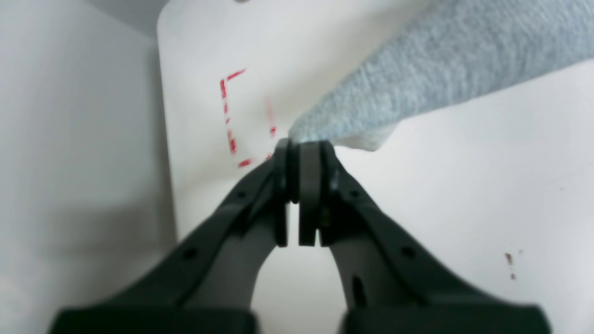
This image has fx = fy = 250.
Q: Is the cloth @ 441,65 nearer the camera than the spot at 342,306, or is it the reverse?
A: The cloth @ 441,65.
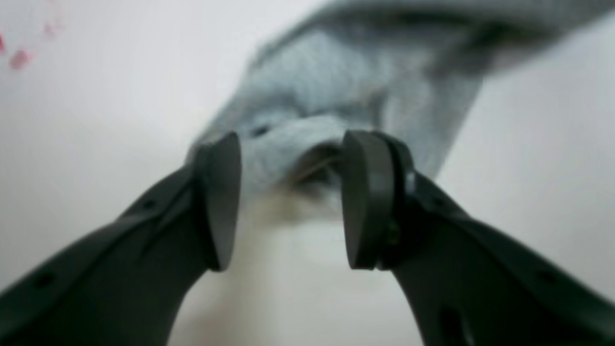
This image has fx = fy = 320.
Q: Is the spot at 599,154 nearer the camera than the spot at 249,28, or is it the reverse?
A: The spot at 599,154.
